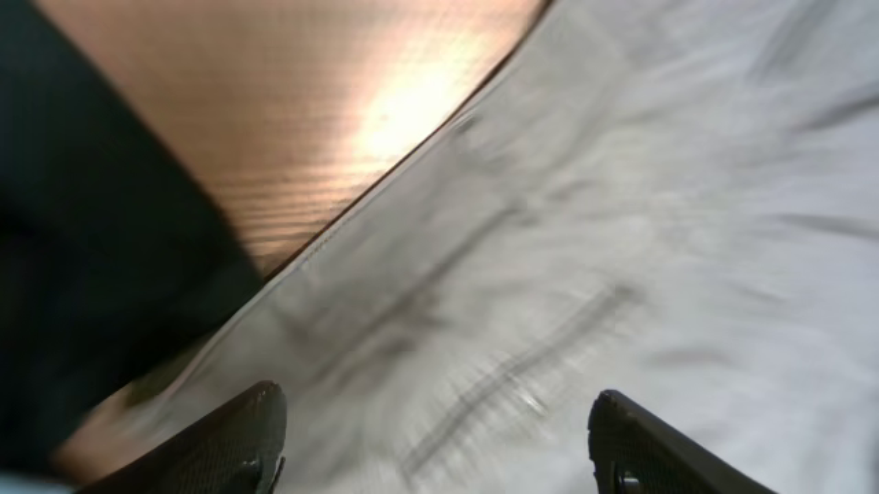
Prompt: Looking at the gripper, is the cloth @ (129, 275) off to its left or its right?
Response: Left, no doubt.

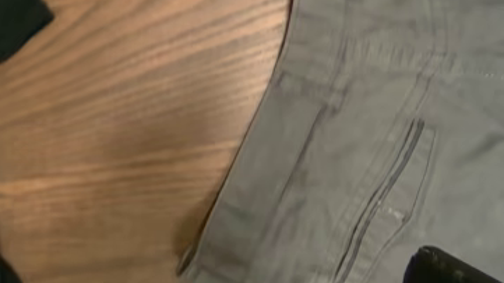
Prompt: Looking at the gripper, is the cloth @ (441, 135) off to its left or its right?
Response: Right, no doubt.

